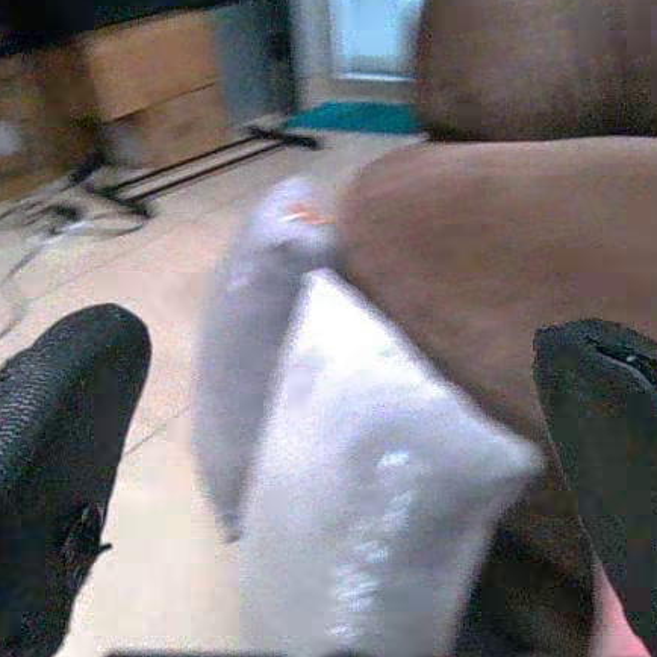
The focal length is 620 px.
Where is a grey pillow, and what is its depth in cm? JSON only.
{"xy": [285, 242], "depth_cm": 61.9}
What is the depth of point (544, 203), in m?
0.53
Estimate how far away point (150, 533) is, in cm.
79.2
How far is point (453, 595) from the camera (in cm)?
39.8
